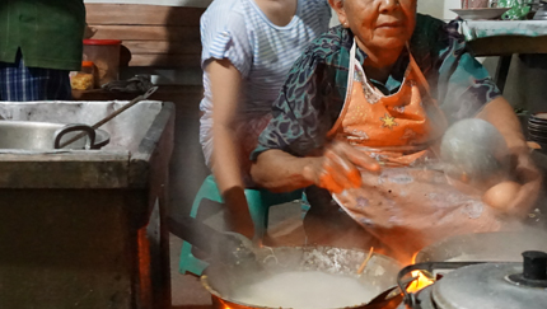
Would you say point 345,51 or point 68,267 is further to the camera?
point 345,51

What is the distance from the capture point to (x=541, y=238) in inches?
79.7

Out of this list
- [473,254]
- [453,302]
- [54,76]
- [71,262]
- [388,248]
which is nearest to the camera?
[453,302]

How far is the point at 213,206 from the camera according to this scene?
288 cm

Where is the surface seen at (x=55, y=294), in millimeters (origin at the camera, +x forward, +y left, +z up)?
(1511, 524, -337)

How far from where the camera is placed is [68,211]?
4.84ft

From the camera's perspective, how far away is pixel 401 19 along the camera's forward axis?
225cm

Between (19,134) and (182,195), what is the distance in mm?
3197

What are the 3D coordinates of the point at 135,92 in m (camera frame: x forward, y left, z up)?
(4.83, 1.06, 0.48)

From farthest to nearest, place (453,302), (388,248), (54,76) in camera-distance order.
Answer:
(54,76) → (388,248) → (453,302)

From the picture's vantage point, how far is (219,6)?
114 inches

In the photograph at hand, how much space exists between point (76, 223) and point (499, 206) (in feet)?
4.56

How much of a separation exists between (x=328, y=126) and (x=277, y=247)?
2.07ft

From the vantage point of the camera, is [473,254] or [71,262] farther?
[473,254]

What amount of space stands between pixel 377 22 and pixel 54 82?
5.64 ft

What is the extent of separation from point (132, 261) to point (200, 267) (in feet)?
5.62

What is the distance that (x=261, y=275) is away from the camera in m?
2.03

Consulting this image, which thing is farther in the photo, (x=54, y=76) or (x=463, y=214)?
(x=54, y=76)

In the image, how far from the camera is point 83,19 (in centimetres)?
312

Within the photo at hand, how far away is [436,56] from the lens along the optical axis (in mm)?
2507

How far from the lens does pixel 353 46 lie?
8.04ft

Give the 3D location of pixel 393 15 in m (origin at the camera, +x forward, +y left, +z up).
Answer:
(2.24, -0.44, 0.51)

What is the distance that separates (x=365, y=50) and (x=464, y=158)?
599mm
